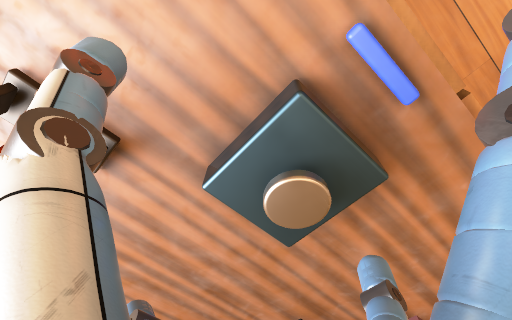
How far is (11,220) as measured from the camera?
0.155ft

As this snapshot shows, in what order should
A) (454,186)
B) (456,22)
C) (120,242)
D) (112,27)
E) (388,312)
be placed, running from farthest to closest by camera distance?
(456,22), (120,242), (454,186), (112,27), (388,312)

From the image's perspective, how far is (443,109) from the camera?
30.0 centimetres

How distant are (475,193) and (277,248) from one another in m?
0.387

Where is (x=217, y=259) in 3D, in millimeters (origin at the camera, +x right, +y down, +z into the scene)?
(-59, 153, 431)

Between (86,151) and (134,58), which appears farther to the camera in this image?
(134,58)

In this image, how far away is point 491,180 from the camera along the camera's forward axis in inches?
1.92

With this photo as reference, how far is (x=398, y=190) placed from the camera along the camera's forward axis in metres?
0.357

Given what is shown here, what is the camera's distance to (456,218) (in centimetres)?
37.9

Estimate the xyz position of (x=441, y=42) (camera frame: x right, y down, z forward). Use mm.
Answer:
(695, -440, 1050)

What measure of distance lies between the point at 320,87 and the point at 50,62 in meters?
0.275

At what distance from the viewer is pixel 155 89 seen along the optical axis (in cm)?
29.4

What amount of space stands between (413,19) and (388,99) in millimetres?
86

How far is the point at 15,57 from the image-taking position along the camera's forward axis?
0.919 ft

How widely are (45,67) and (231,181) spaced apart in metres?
0.221

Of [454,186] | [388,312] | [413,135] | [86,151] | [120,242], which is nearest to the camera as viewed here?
[86,151]

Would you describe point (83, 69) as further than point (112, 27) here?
No

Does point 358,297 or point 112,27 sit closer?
point 112,27

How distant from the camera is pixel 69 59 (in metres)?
0.081

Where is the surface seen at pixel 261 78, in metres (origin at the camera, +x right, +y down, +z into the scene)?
(0.006, -0.083, 0.286)

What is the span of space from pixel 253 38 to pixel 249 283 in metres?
0.373

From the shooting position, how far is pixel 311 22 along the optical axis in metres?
0.259

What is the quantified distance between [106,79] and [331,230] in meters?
0.366
